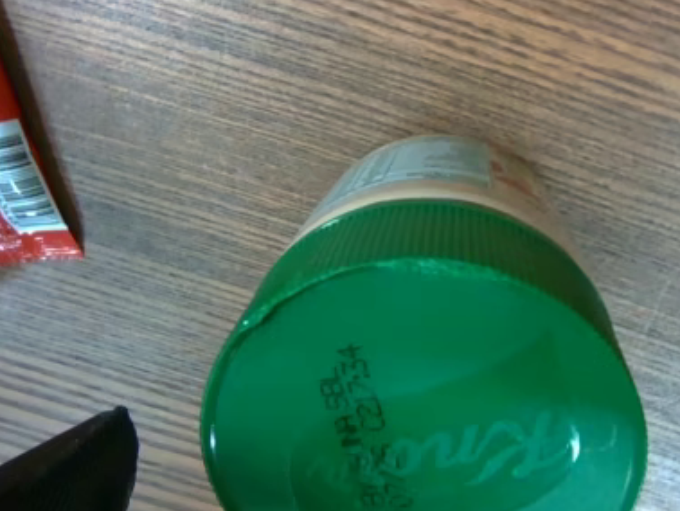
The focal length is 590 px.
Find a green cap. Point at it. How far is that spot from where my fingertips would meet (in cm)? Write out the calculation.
Where the fingertips would meet: pixel (414, 443), depth ≈ 9.5 cm
Green cap: pixel (423, 420), depth ≈ 7.9 cm
Ahead = object depth − fingertip depth = 7.9 − 9.5 = -1.6 cm
Right of the fingertips ≈ 0.1 cm
Down from the fingertips ≈ -0.9 cm
Distance = √(ahead² + right² + down²) = √((-1.6)² + 0.1² + (-0.9)²) = 1.8 cm
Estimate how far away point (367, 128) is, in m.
0.154
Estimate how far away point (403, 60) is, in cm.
14.7
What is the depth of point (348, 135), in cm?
15.5
